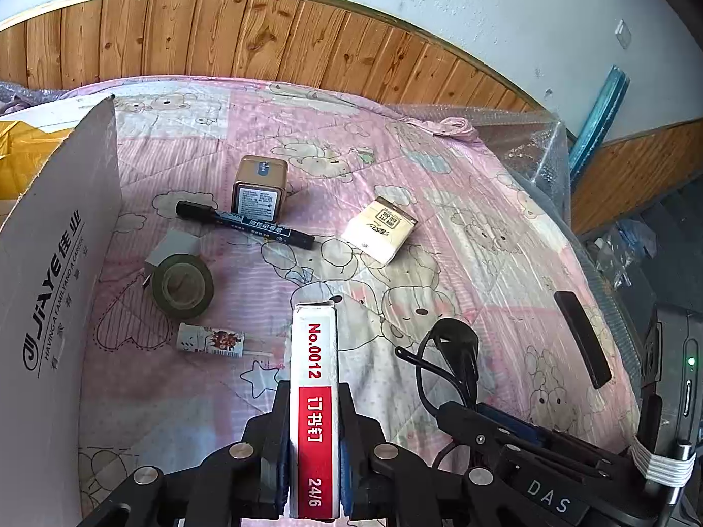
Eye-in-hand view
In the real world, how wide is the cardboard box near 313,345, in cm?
Around 1.4 centimeters.

